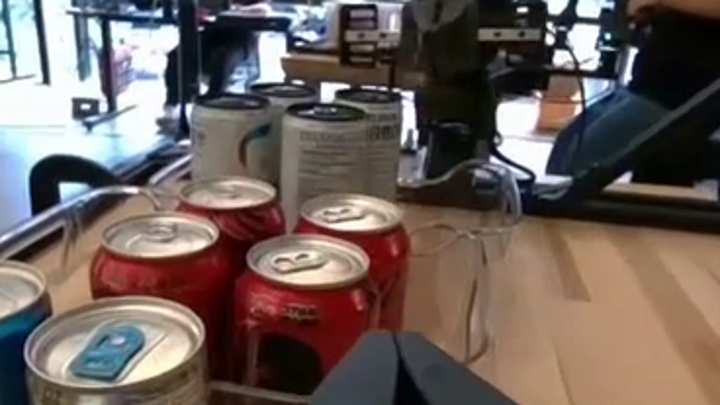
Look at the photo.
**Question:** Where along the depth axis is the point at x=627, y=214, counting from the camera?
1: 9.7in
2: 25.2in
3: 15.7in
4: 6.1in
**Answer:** 2

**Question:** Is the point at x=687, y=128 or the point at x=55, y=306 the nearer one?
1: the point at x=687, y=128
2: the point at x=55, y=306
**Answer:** 2

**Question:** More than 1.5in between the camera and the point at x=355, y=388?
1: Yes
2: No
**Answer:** 1

